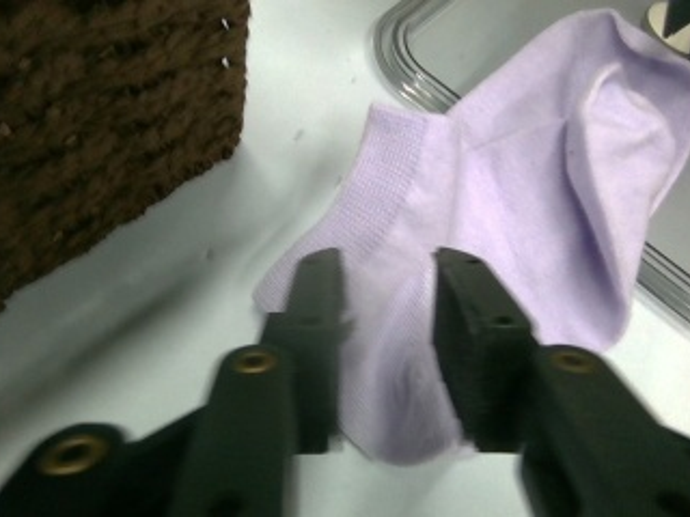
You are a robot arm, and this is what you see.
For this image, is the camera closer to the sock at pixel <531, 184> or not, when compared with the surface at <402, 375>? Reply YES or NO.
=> NO
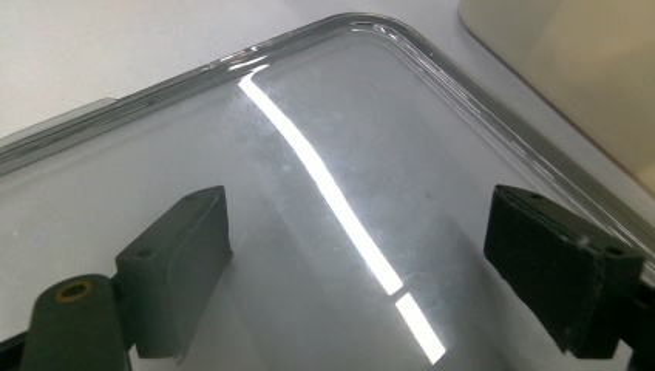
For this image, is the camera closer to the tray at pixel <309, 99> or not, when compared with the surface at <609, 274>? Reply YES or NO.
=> NO
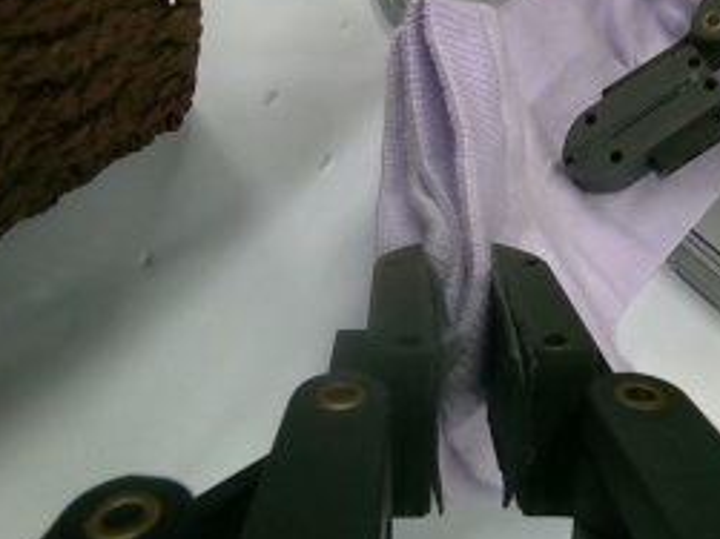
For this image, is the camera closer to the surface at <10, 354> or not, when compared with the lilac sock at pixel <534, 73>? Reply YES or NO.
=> YES
